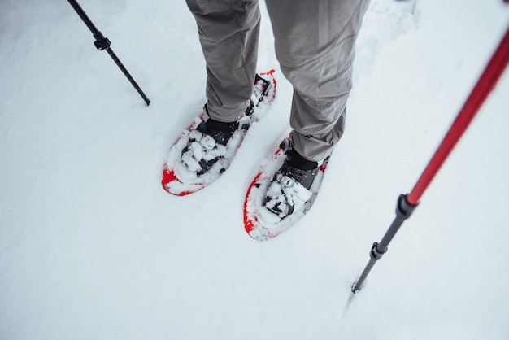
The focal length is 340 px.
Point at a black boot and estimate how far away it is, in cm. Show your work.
Pixel: (290, 185)
Opposite edges: (276, 214), (304, 158)
Size in pixels = √((304 − 276)² + (214 − 158)²) = 63 px
Physical size ≈ 20.0 cm
Distance = focal length × physical size / size in pixels = 340 × 20.0 / 63 = 107.9 cm
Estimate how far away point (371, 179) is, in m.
1.14
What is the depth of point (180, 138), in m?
1.21
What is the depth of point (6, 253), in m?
1.13
